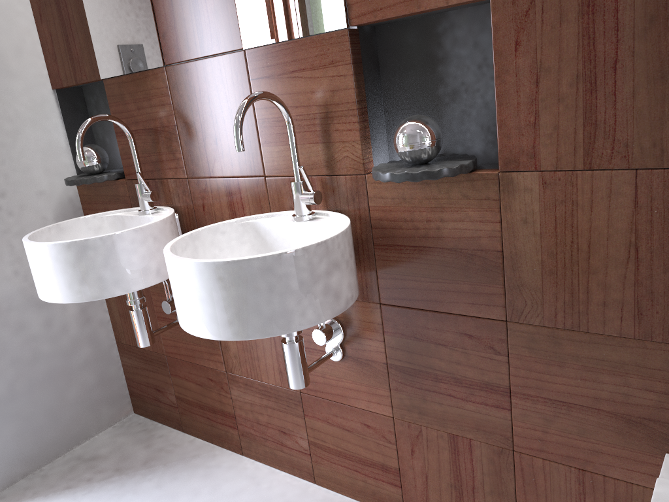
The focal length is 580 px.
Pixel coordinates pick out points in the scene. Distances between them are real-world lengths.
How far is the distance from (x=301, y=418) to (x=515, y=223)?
3.00 feet

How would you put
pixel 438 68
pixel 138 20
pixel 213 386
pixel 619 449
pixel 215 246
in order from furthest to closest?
pixel 213 386
pixel 138 20
pixel 215 246
pixel 438 68
pixel 619 449

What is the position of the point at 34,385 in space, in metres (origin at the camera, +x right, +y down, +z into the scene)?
(-1.04, 0.47, 2.01)

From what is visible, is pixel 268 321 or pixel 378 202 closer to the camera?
pixel 268 321

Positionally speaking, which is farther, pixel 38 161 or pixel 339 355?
pixel 38 161

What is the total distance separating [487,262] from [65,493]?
1584 millimetres

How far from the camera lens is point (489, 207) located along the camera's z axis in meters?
1.17

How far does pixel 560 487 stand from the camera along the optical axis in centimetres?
126

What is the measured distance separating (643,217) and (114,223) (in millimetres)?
1507

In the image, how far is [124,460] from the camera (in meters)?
2.03

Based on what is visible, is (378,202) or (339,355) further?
(339,355)

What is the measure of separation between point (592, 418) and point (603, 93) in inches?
25.1

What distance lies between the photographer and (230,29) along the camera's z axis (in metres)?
1.44

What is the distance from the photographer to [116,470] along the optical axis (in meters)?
1.98

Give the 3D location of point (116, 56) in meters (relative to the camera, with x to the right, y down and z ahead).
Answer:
(-0.65, -0.58, 1.73)

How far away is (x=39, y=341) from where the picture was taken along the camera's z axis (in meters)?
2.02

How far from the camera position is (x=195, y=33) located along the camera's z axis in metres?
1.51

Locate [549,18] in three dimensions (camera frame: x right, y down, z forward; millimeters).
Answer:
(372, -401, 1001)

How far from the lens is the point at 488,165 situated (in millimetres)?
1247

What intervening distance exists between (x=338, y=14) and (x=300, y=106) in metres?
0.23

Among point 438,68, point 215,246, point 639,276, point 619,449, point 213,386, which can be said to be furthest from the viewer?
point 213,386

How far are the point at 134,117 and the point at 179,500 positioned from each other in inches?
46.7

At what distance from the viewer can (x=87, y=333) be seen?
7.09ft
